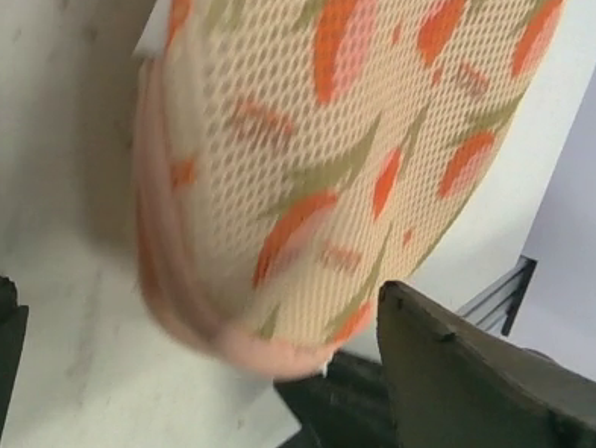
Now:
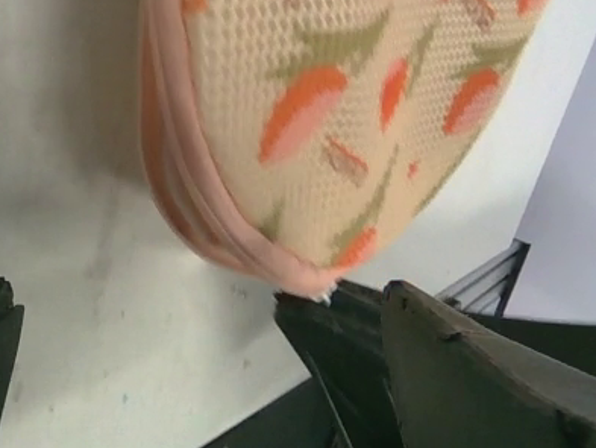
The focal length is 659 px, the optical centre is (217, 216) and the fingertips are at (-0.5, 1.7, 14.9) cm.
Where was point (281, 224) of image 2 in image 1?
[276, 324]
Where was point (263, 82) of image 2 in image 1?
[254, 223]
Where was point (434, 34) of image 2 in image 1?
[426, 114]
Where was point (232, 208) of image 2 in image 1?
[228, 329]
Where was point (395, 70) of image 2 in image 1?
[387, 163]
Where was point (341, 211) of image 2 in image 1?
[336, 298]
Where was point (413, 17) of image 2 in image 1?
[404, 109]
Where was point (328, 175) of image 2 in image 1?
[321, 274]
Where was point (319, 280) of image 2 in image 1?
[315, 359]
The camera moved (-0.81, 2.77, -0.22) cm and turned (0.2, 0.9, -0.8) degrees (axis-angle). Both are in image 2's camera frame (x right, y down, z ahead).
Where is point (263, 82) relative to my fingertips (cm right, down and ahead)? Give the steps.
In image 1: (254, 223)
Lens distortion: small
Corrected for the turn = (254, 223) rotated by (-0.2, -0.9, 0.8) degrees = (244, 226)
Parallax in y = 226 − 82 = 144 px
Pixels from centre = 226 − 216 = 10 px
Depth = (focal length × move down − pixels from centre × move ahead) ÷ parallax = (659 × 2.77 − 10 × (-0.22)) ÷ 144 = (1825.43 − (-2.2)) ÷ 144 = 1827.63 ÷ 144 = 12.7 cm
Right of the camera = (x − centre x) × depth ÷ focal length = (263 − 217) × 12.7 ÷ 659 = 0.9 cm
Down from the camera = (y − centre y) × depth ÷ focal length = (82 − 216) × 12.7 ÷ 659 = -2.6 cm
Offset = (right, down, depth) − fingertips = (0.9, -2.6, 12.7) − (-0.5, 1.7, 14.9) = (1.4, -4.3, -2.2) cm
Between the fingers? no
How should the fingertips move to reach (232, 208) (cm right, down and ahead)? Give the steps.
In image 1: (228, 329)
Lens distortion: small
Corrected for the turn = (228, 329) rotated by (-0.2, -0.9, 0.8) degrees = (216, 331)
Parallax in y = 331 − 208 = 123 px
Pixels from centre = 331 − 216 = 115 px
Depth = (focal length × move down − pixels from centre × move ahead) ÷ parallax = (659 × 2.77 − 115 × (-0.22)) ÷ 123 = (1825.43 − (-25.3)) ÷ 123 = 1850.73 ÷ 123 = 15.0 cm
Right of the camera = (x − centre x) × depth ÷ focal length = (232 − 217) × 15.0 ÷ 659 = 0.3 cm
Down from the camera = (y − centre y) × depth ÷ focal length = (208 − 216) × 15.0 ÷ 659 = -0.2 cm
Offset = (right, down, depth) − fingertips = (0.3, -0.2, 15.0) − (-0.5, 1.7, 14.9) = (0.8, -1.9, 0.1) cm
Between the fingers? no
